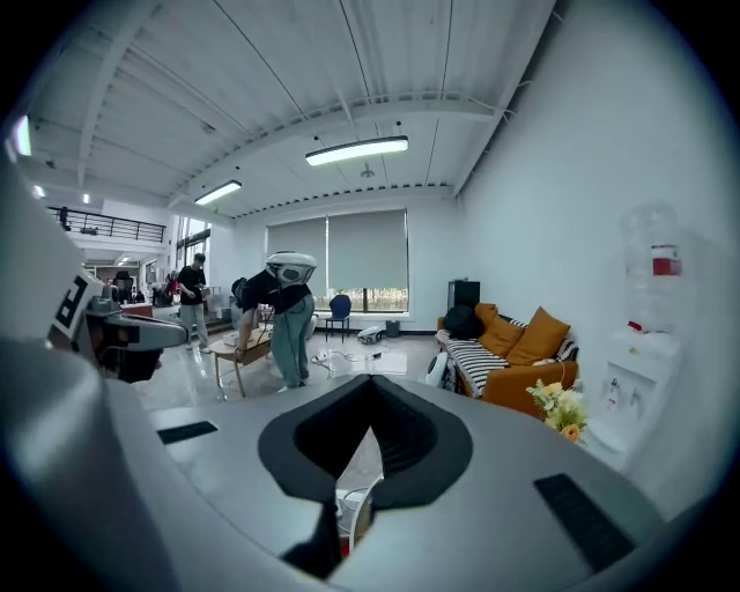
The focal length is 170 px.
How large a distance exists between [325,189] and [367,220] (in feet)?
3.425

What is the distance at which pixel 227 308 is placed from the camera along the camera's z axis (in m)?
3.789

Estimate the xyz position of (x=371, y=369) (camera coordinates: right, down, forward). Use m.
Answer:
(0.000, 0.949, 2.003)

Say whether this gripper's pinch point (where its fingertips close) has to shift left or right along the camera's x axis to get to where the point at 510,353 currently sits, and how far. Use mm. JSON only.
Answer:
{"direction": "right", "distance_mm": 1177}

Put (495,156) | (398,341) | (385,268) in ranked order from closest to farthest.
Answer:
(495,156) → (398,341) → (385,268)

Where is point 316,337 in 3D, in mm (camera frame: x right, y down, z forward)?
(-1069, 901, 3245)

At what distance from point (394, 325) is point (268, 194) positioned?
3.655 meters

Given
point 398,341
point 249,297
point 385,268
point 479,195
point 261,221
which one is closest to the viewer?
point 249,297

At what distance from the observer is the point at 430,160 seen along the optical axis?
2.217 meters

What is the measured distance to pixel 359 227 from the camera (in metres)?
3.550

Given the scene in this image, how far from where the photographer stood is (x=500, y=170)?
150.4 centimetres

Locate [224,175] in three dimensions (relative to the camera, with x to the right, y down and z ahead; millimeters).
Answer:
(-2444, -1920, 2104)

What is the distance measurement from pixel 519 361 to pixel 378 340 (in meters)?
2.262

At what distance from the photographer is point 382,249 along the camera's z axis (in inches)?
136.99

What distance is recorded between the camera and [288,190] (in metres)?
2.990

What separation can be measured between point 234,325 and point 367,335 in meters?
3.274

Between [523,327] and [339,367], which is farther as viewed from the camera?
[339,367]

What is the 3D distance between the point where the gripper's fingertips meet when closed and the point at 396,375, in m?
1.991

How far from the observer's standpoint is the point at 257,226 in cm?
394.8

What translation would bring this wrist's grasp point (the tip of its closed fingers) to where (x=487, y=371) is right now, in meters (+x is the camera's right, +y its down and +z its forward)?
(0.869, 0.556, 1.001)

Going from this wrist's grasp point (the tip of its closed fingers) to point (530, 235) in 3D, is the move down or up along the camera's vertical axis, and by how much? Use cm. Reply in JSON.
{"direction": "up", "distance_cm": 54.6}

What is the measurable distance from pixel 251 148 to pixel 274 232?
2.577m

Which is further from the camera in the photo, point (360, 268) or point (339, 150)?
point (360, 268)

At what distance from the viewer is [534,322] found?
1.087 m

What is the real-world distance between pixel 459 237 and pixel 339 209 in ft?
8.266

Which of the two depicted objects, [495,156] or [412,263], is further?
[412,263]

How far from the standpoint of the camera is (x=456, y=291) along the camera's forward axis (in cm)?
246.3
